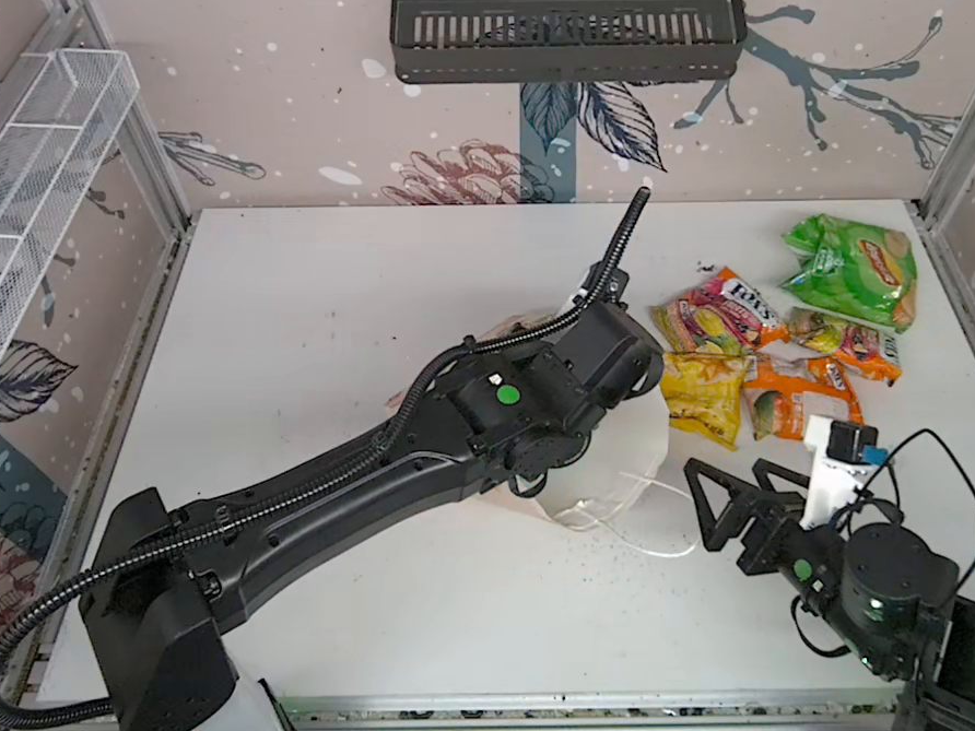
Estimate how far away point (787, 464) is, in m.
0.969
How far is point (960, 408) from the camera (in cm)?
101.3
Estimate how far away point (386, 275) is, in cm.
114.9
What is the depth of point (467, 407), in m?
0.531
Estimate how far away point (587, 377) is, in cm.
55.8
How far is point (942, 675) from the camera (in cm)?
55.5
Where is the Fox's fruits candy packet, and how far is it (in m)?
(728, 313), 1.062 m
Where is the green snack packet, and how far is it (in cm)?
(866, 269), 104.3 cm
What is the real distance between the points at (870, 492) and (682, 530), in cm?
31.3
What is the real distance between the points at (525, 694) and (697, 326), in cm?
49.2
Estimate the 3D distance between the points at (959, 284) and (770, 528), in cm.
75.6
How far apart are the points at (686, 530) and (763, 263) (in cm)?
43.5
